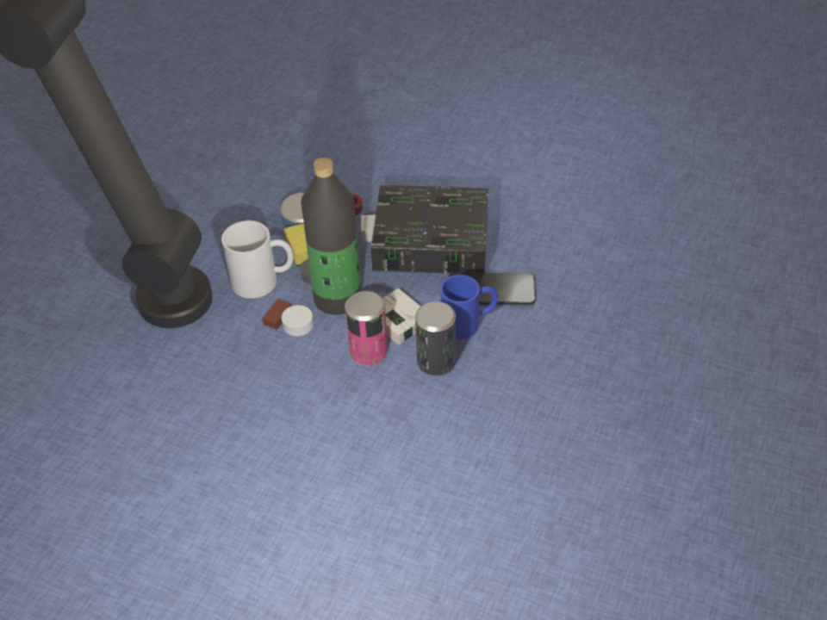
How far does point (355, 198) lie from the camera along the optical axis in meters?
2.186

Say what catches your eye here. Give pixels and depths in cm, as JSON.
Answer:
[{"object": "can", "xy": [435, 338], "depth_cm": 181.7}, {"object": "block", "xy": [367, 227], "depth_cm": 210.7}]

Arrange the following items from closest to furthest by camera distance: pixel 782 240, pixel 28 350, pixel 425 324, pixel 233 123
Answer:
pixel 425 324 → pixel 28 350 → pixel 782 240 → pixel 233 123

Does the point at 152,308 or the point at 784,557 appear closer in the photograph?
the point at 784,557

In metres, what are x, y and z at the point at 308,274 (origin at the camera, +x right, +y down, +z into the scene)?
(-0.191, -0.065, 2.035)

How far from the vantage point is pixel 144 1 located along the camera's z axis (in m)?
2.724

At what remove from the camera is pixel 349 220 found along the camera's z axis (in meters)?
1.853

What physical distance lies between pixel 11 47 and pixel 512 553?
40.70 inches

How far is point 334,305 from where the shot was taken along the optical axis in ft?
6.484

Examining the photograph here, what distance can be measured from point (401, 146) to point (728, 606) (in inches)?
45.35

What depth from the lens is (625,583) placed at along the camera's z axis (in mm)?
1618

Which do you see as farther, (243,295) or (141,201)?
(243,295)

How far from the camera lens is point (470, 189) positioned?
2.125 meters

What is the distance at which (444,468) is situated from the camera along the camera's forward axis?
176.3 centimetres

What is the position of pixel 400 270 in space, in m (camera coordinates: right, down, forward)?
(-0.025, -0.072, 2.062)

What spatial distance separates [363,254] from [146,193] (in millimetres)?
448

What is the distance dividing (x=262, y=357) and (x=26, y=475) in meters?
0.427

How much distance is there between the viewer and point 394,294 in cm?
198.8
